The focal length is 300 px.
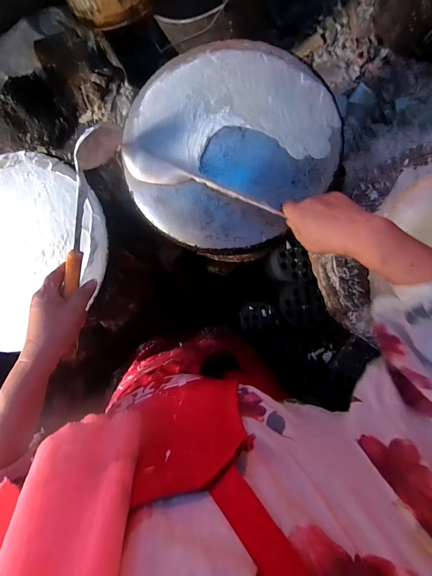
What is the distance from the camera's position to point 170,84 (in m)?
0.507

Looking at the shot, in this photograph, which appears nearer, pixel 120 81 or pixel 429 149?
pixel 429 149

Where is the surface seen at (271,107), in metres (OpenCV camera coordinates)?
(0.094, -0.310, 0.484)

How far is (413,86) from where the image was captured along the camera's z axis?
2.673 ft

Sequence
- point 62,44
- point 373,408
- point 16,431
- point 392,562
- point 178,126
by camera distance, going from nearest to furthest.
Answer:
point 392,562 < point 373,408 < point 16,431 < point 178,126 < point 62,44

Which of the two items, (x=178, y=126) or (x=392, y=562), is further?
(x=178, y=126)

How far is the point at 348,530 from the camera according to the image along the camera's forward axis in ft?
0.665

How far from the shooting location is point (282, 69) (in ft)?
1.597

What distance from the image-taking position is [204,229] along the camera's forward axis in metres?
0.508

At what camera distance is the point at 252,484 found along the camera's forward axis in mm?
228

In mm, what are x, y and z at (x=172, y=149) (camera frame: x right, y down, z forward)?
(-76, -243, 495)

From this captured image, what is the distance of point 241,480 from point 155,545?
0.213 ft

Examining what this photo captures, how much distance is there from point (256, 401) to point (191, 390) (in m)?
0.076

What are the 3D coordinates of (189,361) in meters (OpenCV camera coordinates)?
(-0.045, 0.116, 0.504)

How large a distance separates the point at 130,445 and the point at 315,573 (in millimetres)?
141

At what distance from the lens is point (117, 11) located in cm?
62.0

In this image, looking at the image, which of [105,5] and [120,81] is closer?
[105,5]

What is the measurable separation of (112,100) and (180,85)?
0.327 metres

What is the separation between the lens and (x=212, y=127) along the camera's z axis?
0.492 m

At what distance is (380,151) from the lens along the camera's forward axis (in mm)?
590

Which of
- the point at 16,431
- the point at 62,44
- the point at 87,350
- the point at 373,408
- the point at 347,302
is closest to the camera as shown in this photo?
the point at 373,408

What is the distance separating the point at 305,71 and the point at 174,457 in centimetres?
59.0

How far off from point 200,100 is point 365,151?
1.152 feet
